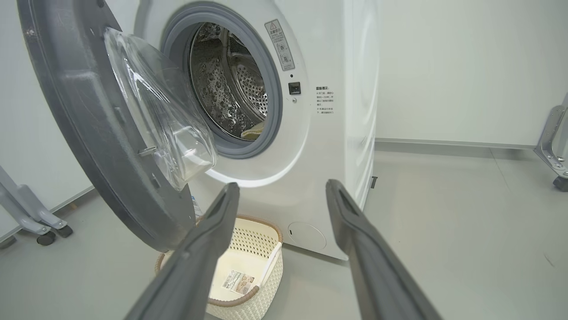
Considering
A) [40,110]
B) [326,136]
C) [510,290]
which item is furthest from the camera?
[40,110]

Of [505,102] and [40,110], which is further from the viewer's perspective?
[40,110]

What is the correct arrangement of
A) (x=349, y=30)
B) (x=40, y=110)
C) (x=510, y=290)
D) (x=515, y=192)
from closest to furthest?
(x=349, y=30) → (x=510, y=290) → (x=515, y=192) → (x=40, y=110)

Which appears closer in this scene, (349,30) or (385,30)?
(349,30)

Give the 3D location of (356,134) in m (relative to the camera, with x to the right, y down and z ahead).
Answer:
(0.150, -0.050, 0.452)

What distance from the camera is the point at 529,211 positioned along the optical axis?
24.86 inches

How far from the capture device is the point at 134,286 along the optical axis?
62.4cm

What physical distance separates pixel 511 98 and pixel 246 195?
0.98 meters

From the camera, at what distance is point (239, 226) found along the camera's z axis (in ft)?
2.03

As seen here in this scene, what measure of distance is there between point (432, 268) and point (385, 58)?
73.0cm

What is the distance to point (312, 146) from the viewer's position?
42.1 centimetres

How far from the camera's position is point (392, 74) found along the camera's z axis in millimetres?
862

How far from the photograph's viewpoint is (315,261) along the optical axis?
1.991ft

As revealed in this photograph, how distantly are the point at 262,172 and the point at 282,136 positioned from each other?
0.13 metres

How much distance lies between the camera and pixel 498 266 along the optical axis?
51.2cm

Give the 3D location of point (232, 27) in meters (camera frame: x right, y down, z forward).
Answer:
(-0.090, -0.230, 0.380)

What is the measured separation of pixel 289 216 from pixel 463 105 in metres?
0.80

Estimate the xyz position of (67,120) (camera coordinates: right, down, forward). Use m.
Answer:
(-0.184, -0.033, 0.179)

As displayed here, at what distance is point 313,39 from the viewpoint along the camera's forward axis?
0.33 metres

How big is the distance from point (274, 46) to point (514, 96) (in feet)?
3.01

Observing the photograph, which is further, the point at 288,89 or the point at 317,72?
the point at 288,89

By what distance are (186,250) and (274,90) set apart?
0.38 m

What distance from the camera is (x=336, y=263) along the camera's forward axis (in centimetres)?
59.1
